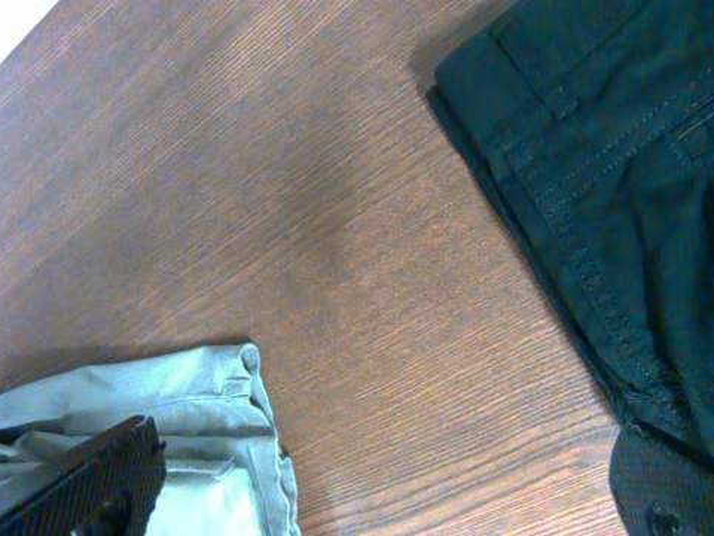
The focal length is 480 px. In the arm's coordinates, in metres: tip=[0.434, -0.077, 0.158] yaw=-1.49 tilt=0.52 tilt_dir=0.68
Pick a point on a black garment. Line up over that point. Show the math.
Black garment: pixel (689, 195)
Going straight down, the gripper lands at: (486, 330)
Offset right in the picture: about 0.089 m
Offset up in the picture: about 0.065 m
Picture right, in the arm's axes = (cos(yaw), sin(yaw)) = (cos(-1.49), sin(-1.49)) = (0.081, -0.997)
Picture up, in the arm's axes = (-sin(yaw), cos(yaw)) = (0.997, 0.081)
Move = offset right * picture right + offset up * picture up = 0.089 * (0.081, -0.997) + 0.065 * (0.997, 0.081) = (0.072, -0.083) m
New position = tip + move = (0.434, -0.077) + (0.072, -0.083) = (0.506, -0.160) m
Length of the move = sqrt(0.072^2 + (-0.083)^2) = 0.110 m
Lined up before moving (within 0.02 m)? 0.110 >= 0.02, so no
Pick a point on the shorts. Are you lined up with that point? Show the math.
Shorts: pixel (140, 402)
Going straight down, the gripper lands at: (486, 330)
Offset right in the picture: about -0.230 m
Offset up in the picture: about -0.060 m
Picture right, in the arm's axes = (cos(yaw), sin(yaw)) = (cos(-1.49), sin(-1.49)) = (0.081, -0.997)
Picture up, in the arm's axes = (-sin(yaw), cos(yaw)) = (0.997, 0.081)
Move = offset right * picture right + offset up * picture up = -0.230 * (0.081, -0.997) + (-0.060) * (0.997, 0.081) = (-0.078, 0.224) m
New position = tip + move = (0.434, -0.077) + (-0.078, 0.224) = (0.356, 0.147) m
Length of the move = sqrt((-0.078)^2 + 0.224^2) = 0.237 m
Lined up (within 0.02 m)? 0.237 >= 0.02, so no
